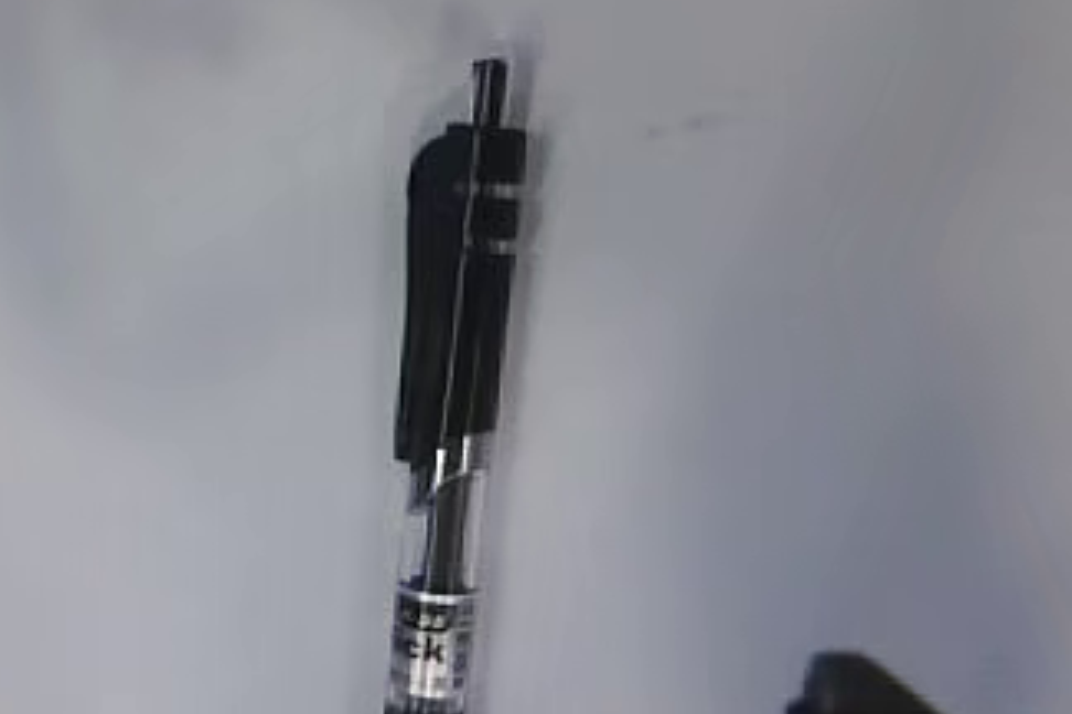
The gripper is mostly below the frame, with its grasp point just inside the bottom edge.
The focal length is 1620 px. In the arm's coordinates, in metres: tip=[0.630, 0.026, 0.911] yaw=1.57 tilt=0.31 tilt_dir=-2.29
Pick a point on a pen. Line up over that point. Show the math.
Pen: pixel (468, 173)
Going straight down, the gripper lands at: (548, 368)
Gap right in the picture: about -0.011 m
Gap up in the picture: about 0.028 m
Picture right, in the arm's axes = (cos(yaw), sin(yaw)) = (cos(1.57), sin(1.57)) = (0.001, 1.000)
Picture up, in the arm's axes = (-sin(yaw), cos(yaw)) = (-1.000, 0.001)
Move = gap right * picture right + gap up * picture up = -0.011 * (0.001, 1.000) + 0.028 * (-1.000, 0.001) = (-0.028, -0.011) m
Target = tip + move = (0.630, 0.026) + (-0.028, -0.011) = (0.602, 0.015) m
Distance to move = sqrt((-0.028)^2 + (-0.011)^2) = 0.030 m
Lined up before the move (within 0.02 m)? 0.030 >= 0.02, so no
